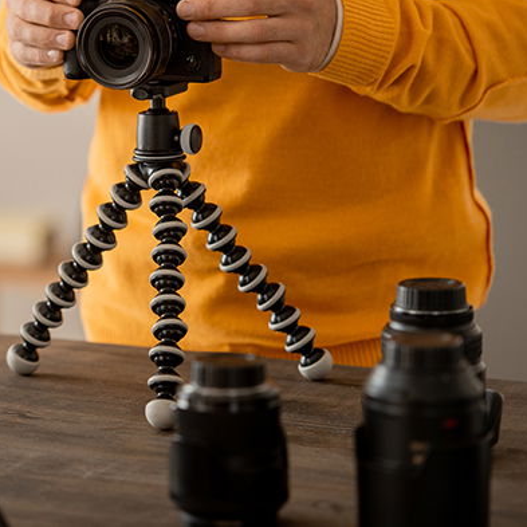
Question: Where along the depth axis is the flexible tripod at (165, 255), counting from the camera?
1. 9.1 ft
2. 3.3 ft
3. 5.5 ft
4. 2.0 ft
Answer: 3

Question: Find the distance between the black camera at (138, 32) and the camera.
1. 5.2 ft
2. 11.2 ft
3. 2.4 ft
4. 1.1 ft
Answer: 1

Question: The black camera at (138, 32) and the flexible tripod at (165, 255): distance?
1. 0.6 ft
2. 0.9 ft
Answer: 1

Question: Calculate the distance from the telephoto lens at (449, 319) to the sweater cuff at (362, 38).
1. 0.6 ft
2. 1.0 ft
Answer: 2

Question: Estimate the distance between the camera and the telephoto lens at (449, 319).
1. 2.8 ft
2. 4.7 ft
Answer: 2

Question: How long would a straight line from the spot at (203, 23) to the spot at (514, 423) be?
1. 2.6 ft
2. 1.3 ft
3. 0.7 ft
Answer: 2

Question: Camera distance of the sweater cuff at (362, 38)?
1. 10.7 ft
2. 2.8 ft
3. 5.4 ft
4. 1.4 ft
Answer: 3

